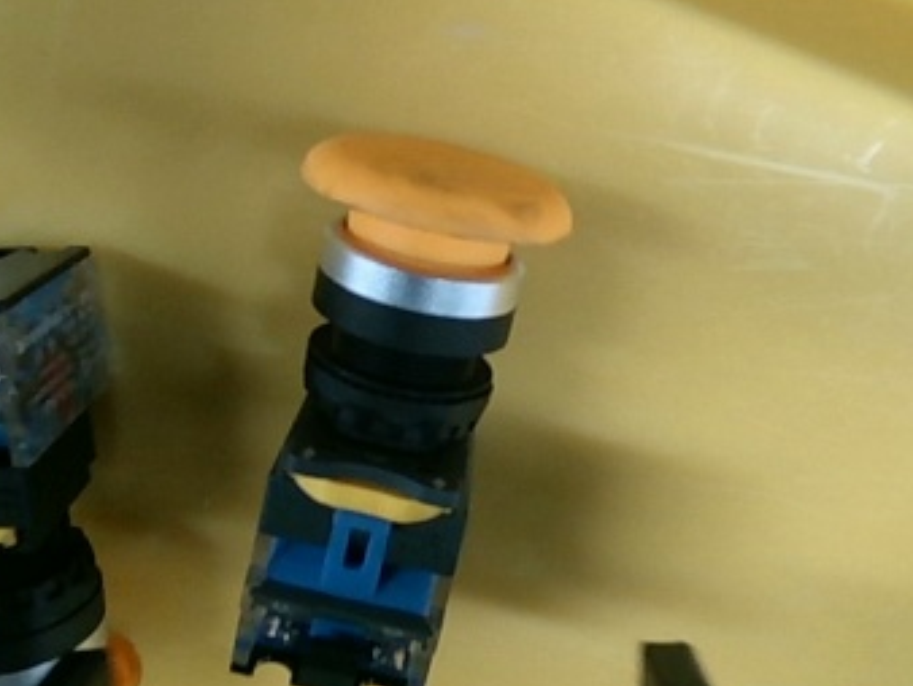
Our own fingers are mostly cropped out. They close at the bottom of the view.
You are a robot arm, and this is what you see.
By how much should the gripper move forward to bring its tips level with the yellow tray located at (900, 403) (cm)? 1.3 cm
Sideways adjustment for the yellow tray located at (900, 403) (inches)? 3.4 in to the right
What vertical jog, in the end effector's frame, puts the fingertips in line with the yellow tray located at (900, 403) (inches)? 1.6 in up
